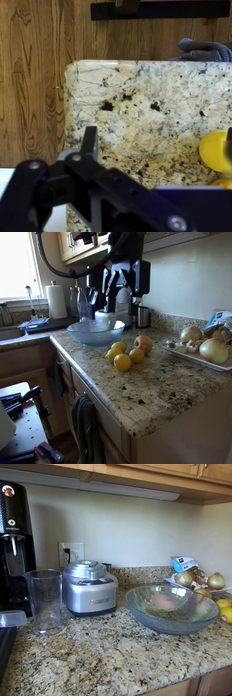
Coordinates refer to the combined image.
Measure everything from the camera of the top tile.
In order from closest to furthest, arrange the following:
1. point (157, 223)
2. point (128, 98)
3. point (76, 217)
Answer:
point (157, 223) → point (128, 98) → point (76, 217)

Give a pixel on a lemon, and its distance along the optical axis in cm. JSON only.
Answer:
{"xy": [211, 150], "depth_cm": 35.1}

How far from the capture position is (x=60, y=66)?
129.5 cm

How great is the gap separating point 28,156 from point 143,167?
117.1 centimetres

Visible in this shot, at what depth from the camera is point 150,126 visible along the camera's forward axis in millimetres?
395

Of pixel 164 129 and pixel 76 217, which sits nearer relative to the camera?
pixel 164 129

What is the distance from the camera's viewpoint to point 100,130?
39.9 cm

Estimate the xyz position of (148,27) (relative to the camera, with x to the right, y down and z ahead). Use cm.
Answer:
(17.0, -46.1, 122.5)

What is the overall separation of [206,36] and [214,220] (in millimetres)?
1308

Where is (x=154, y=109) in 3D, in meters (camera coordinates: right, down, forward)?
(0.064, -0.011, 0.388)

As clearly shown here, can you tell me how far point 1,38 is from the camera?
127.0 cm

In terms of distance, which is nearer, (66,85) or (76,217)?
(66,85)

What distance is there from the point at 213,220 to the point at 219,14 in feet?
4.337

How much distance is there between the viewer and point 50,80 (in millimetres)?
1315

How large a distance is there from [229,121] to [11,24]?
123.7 cm

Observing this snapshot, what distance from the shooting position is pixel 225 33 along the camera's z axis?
48.01 inches

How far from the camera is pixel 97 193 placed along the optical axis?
0.092 metres

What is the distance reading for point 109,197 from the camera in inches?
3.39
